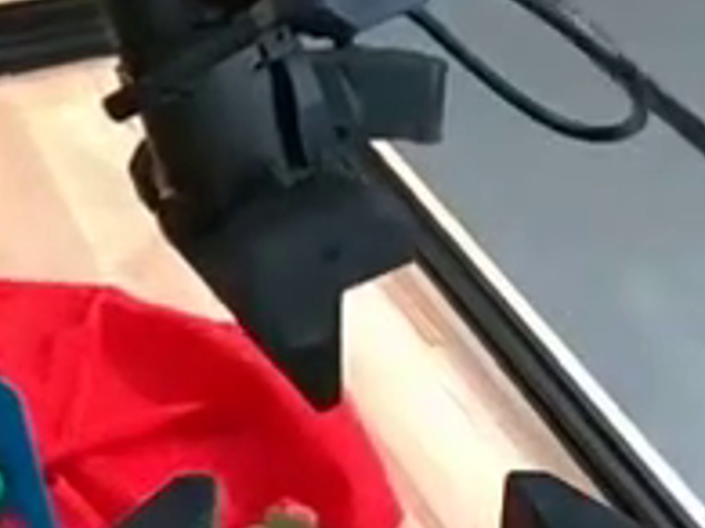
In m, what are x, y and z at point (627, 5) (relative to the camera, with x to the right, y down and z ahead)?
(0.675, -0.639, 3.000)

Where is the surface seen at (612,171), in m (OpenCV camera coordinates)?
(0.517, -0.183, 2.412)

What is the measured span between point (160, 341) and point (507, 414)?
19.5 cm

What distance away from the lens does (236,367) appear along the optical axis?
0.624 metres

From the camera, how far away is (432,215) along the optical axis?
30.12 inches

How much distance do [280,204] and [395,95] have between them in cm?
6.4

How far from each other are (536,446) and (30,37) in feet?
1.679

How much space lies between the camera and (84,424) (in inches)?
23.61

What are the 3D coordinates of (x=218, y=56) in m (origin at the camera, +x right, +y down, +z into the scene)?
(-0.046, -0.070, 0.397)

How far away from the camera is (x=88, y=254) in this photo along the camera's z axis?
2.352 ft

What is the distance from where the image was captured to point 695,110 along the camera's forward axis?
262.8 centimetres

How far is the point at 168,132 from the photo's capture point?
408mm

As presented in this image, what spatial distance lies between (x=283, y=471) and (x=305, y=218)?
211 mm

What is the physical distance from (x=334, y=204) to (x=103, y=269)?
0.328 meters

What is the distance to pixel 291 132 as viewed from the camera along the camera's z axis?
410 mm

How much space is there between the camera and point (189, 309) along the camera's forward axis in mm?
687

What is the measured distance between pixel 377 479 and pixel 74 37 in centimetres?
48.5

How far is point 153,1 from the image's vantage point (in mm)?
392
